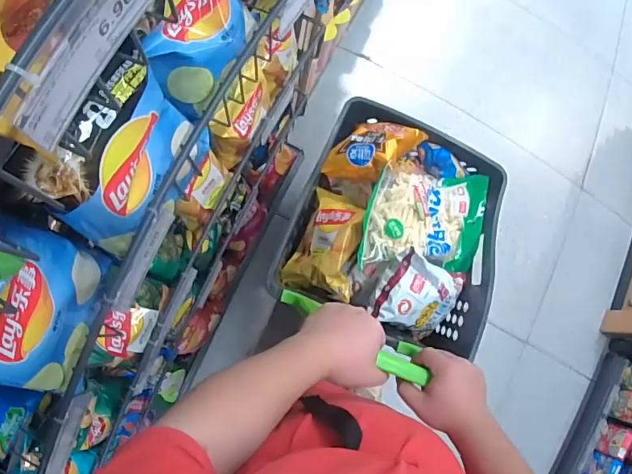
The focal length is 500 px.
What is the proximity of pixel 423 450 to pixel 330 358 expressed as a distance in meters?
0.14

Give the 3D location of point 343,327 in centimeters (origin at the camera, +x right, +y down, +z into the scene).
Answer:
(3.0, 9.9, 53.7)

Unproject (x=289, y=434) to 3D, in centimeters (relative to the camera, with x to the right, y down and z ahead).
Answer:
(-2.6, 18.8, 44.7)

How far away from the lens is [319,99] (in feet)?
4.84

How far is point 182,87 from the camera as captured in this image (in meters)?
0.45

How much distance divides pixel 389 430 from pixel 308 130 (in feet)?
3.67

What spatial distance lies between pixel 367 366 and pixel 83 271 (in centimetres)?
32.7

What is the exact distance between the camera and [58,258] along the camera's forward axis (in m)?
0.37

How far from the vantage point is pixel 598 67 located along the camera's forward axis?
167.2cm

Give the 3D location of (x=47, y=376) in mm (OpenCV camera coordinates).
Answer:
(-236, 114, 374)

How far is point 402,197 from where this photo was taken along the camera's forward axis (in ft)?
2.98

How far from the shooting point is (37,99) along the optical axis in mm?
161

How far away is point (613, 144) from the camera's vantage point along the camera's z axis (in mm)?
1633

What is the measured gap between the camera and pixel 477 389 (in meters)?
0.56

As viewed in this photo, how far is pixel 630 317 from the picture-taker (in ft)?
4.46
